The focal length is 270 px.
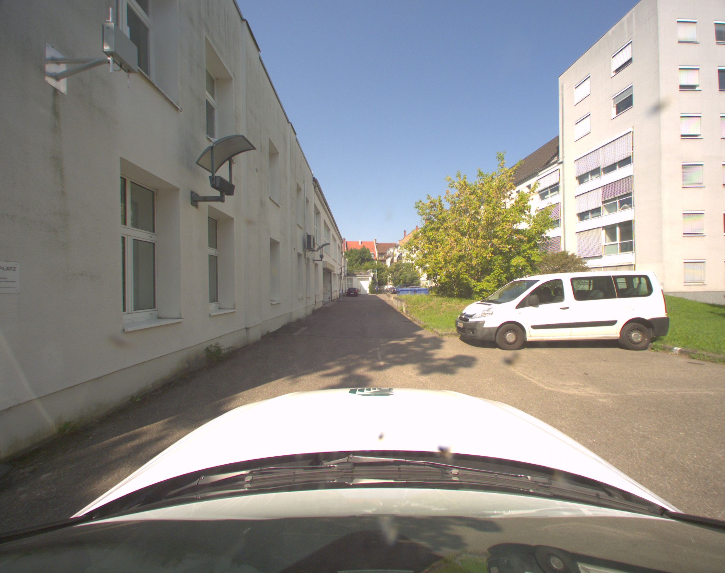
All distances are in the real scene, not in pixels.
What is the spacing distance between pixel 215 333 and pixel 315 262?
13731 mm

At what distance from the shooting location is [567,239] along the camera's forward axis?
24186mm

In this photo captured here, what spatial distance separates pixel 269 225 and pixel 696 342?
11886 mm

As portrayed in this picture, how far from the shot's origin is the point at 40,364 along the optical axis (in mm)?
2662

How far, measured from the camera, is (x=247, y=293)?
7358 millimetres

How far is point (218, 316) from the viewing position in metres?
5.99

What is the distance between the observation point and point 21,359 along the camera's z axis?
2517mm

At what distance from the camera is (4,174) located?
7.92ft

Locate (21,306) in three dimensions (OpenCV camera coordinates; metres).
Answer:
(-3.22, 0.20, 2.52)

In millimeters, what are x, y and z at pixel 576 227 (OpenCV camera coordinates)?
(17917, -4821, 23301)

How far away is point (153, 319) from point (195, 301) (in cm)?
70

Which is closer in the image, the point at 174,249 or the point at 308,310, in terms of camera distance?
the point at 174,249

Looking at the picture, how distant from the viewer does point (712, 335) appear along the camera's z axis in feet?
24.4

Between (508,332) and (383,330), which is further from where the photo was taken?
(383,330)

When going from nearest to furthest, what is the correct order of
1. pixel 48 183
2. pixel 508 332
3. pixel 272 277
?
pixel 48 183 → pixel 508 332 → pixel 272 277

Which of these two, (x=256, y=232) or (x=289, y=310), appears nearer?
(x=256, y=232)

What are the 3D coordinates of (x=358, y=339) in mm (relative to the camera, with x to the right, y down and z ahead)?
(-268, 1626, 8160)

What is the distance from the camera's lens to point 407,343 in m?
7.46

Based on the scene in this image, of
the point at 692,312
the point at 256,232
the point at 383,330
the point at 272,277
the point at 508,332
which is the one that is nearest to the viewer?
the point at 508,332

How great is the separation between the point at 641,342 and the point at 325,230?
23.0m

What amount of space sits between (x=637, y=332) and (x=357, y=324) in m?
8.76

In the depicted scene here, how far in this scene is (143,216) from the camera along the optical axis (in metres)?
4.77

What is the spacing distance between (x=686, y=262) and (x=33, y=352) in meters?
27.8
